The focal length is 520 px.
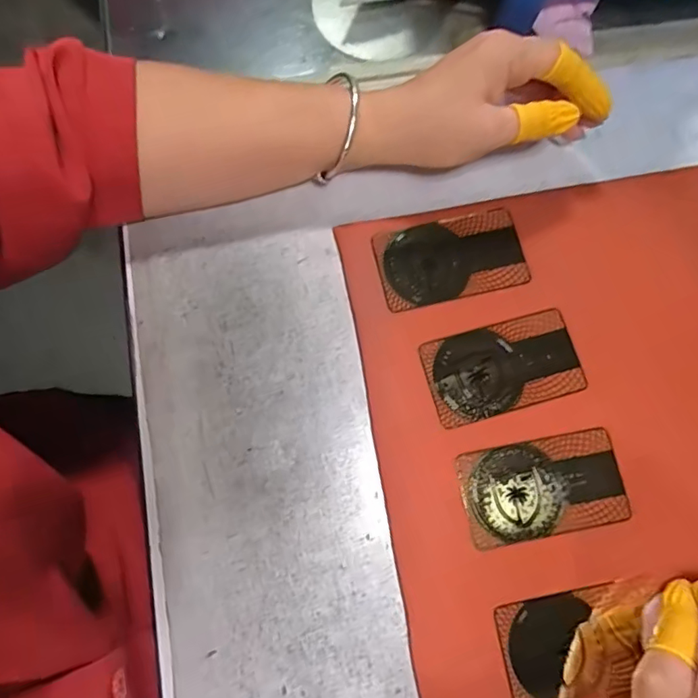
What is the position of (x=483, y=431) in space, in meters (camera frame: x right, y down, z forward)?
(0.072, 0.044, 0.286)

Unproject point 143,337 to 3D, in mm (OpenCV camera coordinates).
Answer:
(-118, -7, 297)

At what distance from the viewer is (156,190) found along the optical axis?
0.284 m

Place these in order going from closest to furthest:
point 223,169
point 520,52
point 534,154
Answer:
point 520,52, point 223,169, point 534,154

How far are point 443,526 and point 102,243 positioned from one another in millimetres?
947

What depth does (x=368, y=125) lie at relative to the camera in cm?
27.4

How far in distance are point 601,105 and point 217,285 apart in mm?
236

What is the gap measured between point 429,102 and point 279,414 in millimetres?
184

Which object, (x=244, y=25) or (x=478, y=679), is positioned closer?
(x=478, y=679)

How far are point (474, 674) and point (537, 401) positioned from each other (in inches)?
5.52

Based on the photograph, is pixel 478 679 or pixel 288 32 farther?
pixel 288 32

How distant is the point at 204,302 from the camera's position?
11.79 inches

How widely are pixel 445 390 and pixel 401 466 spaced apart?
0.155ft

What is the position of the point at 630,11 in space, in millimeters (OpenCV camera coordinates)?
(193, -232, 348)

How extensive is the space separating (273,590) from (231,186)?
219mm

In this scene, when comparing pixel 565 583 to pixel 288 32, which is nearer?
pixel 565 583

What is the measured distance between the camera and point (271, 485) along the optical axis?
28.5 centimetres

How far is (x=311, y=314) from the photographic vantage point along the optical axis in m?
0.302

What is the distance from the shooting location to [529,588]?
0.273 meters

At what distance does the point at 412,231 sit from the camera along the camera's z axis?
303 mm

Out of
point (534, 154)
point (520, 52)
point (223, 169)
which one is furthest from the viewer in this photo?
point (534, 154)

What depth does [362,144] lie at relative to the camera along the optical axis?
0.277 metres

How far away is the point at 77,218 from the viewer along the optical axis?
0.270 metres
